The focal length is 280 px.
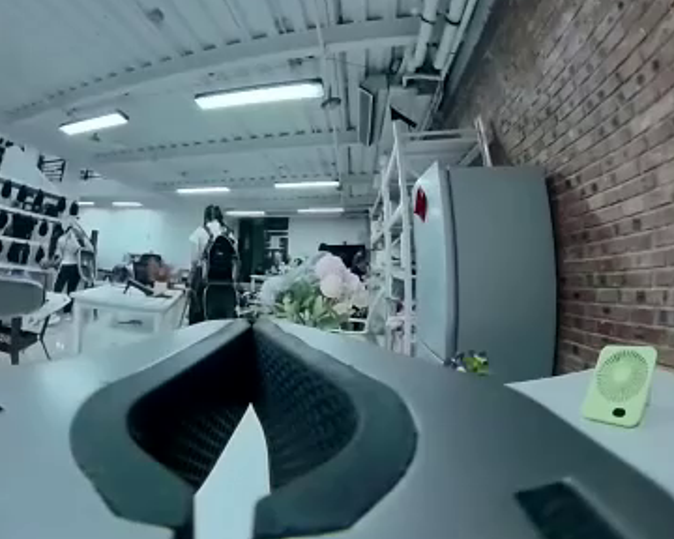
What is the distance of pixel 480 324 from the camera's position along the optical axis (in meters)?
1.254

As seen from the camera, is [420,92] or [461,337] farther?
[420,92]

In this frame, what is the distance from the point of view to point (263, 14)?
1489 mm

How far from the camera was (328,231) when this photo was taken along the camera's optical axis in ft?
14.686

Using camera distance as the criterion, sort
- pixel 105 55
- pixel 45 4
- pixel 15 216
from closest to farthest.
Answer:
pixel 45 4, pixel 105 55, pixel 15 216

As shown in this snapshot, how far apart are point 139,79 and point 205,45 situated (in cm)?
76.9

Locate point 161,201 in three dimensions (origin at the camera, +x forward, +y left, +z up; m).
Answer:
(3.795, 2.733, 0.977)

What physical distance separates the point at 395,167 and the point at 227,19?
1770mm

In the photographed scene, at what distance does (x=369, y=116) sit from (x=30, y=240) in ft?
16.013

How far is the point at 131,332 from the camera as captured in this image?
151.9 cm

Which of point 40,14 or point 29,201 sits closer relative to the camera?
point 40,14

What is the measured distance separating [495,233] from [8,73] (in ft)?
15.137

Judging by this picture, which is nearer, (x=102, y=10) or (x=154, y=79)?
(x=102, y=10)

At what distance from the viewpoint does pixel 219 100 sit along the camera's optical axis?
2.032m

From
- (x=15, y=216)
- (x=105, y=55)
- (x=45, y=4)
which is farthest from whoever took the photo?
(x=15, y=216)

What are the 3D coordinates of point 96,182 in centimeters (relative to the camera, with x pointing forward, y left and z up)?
(332.2, 383.1, 121.0)

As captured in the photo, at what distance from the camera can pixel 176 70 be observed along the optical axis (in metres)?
1.769

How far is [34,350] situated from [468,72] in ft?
14.246

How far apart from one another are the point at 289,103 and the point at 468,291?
269.4 cm

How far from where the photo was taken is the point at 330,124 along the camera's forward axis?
3.345m

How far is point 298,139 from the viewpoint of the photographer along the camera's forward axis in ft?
11.700

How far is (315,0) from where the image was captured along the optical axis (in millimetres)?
1415

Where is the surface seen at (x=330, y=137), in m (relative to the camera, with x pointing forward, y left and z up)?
(3.561, 0.024, 1.743)
